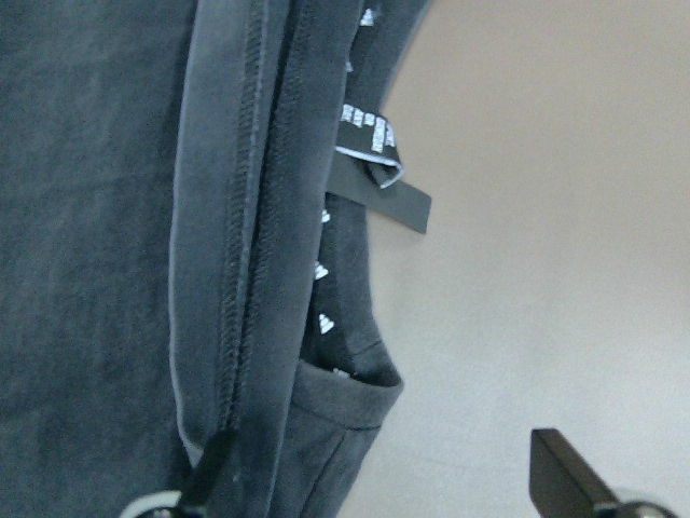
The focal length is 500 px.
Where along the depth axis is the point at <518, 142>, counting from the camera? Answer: About 239 mm.
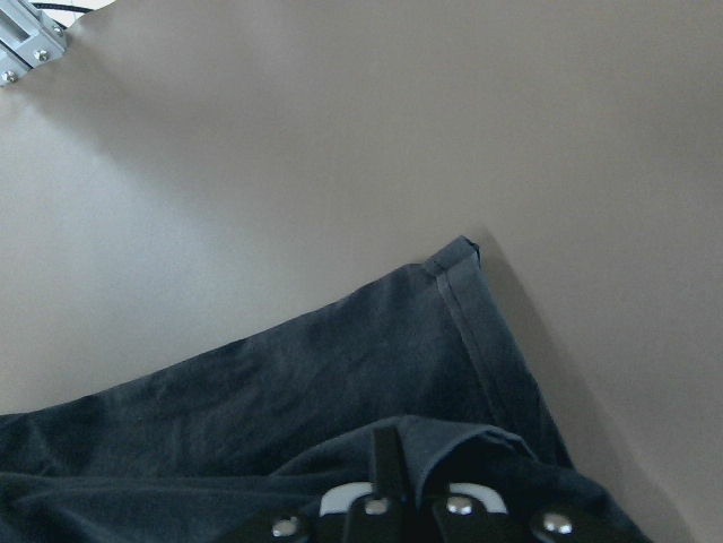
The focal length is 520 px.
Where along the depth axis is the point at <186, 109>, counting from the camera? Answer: About 343 mm.
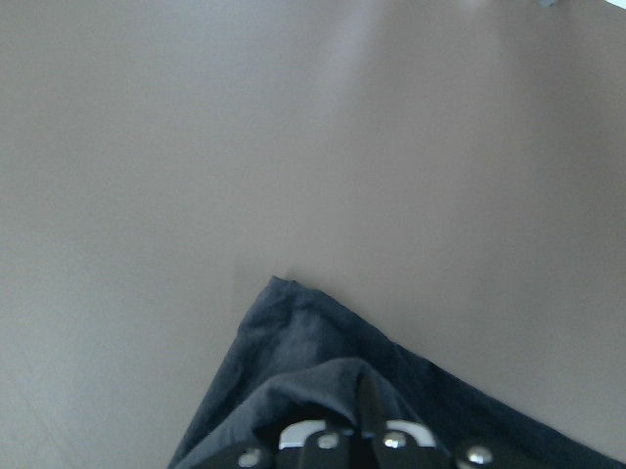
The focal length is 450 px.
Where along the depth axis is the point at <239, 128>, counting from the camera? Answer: About 338 mm.
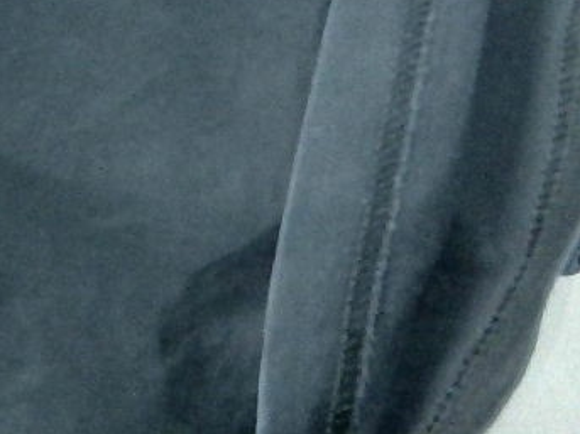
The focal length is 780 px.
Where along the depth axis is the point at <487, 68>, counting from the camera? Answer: About 184 mm.
